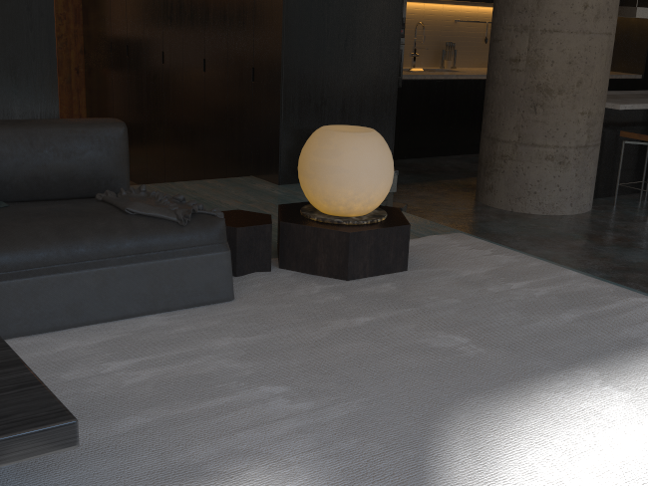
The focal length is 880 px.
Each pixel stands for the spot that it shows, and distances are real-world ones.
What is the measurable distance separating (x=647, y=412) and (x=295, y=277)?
178 cm

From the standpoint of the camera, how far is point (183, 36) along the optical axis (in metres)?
7.05

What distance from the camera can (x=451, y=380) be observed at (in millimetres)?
2998

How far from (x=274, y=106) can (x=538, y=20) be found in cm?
263

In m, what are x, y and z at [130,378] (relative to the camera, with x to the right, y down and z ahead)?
(-0.64, 0.45, 2.93)

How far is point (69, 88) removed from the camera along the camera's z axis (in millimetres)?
8881

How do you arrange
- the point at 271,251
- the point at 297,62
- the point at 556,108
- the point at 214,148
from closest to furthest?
1. the point at 271,251
2. the point at 297,62
3. the point at 214,148
4. the point at 556,108

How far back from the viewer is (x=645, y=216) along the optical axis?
782 centimetres

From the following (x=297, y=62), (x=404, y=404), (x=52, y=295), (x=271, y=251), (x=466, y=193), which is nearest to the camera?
(x=404, y=404)

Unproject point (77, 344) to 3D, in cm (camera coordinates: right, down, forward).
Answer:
(-88, 36, 320)

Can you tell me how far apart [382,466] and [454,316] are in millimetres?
1313

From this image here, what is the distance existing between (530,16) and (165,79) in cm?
306

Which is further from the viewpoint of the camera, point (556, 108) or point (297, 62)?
point (556, 108)

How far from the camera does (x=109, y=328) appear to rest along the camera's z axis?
337 centimetres

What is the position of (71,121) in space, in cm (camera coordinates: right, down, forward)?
(-106, -51, 381)

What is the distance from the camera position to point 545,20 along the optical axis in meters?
7.31

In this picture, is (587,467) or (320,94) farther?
(320,94)

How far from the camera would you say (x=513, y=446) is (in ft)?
8.37

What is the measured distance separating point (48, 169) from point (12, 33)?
1530mm

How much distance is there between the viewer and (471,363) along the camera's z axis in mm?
3158

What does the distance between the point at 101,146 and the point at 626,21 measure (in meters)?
10.4

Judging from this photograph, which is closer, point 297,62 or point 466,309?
point 466,309

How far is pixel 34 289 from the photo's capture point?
323cm
